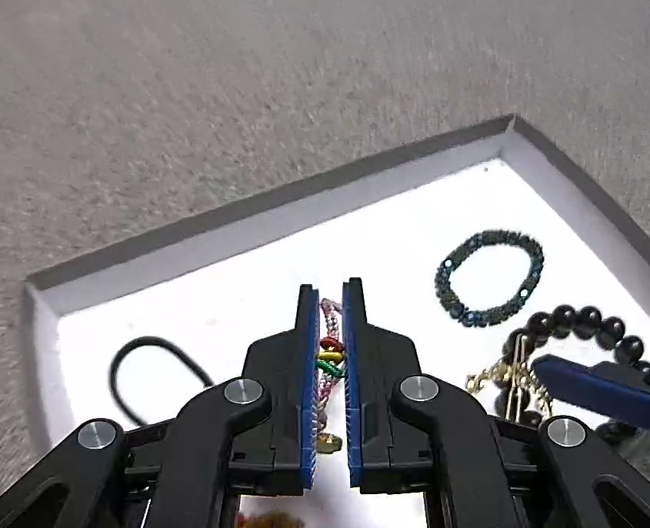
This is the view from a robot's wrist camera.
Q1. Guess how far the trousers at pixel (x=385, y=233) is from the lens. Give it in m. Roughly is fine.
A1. The camera can't see the trousers from here.

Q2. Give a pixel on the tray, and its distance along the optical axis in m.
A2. (x=255, y=212), 0.22 meters

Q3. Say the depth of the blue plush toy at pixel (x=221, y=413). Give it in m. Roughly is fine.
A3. I don't see the blue plush toy anywhere in the frame.

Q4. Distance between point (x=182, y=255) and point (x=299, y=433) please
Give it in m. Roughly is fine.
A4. Approx. 0.16 meters

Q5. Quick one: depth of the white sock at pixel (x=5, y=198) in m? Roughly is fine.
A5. I don't see a white sock.

